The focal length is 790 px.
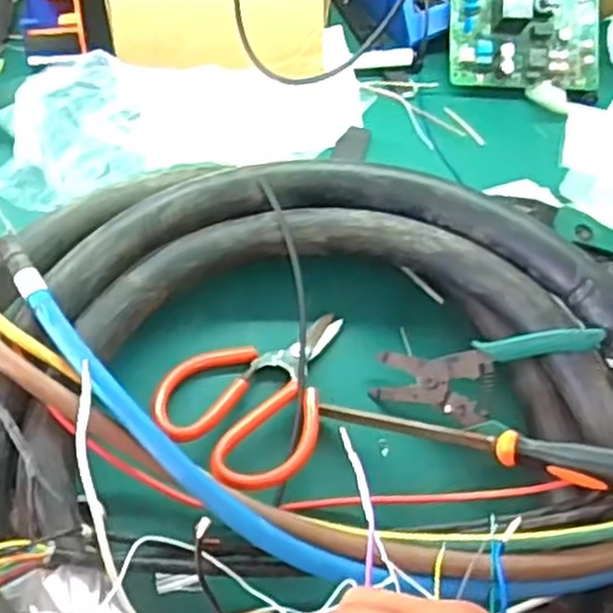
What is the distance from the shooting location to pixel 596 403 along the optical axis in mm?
578

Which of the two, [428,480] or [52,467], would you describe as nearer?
[52,467]

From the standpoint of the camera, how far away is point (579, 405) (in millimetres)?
585

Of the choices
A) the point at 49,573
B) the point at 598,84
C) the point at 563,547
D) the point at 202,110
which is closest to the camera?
the point at 49,573

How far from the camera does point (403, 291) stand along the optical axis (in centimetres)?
68.6

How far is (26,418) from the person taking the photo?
0.54 metres

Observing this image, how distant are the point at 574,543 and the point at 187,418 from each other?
0.28m

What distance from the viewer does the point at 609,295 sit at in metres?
0.59

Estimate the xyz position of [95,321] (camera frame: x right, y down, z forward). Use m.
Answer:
(-0.157, 0.011, 0.577)

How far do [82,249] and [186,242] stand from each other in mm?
82

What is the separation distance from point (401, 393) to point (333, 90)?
327 mm

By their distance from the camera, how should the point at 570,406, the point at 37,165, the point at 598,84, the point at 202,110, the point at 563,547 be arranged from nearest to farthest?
the point at 563,547 < the point at 570,406 < the point at 37,165 < the point at 202,110 < the point at 598,84

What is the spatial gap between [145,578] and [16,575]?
0.355ft

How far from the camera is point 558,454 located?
53.0 cm

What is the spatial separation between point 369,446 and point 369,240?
0.539 feet

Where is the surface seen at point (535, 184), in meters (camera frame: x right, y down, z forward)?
(0.215, -0.115, 0.753)

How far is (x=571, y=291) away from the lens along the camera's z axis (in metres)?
0.60

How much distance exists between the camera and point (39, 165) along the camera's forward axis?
658 millimetres

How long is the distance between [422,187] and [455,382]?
6.18 inches

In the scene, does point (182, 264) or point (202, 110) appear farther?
point (202, 110)

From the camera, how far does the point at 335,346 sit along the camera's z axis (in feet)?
2.18

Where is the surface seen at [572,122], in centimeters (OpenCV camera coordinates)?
(26.5, -18.4, 79.7)
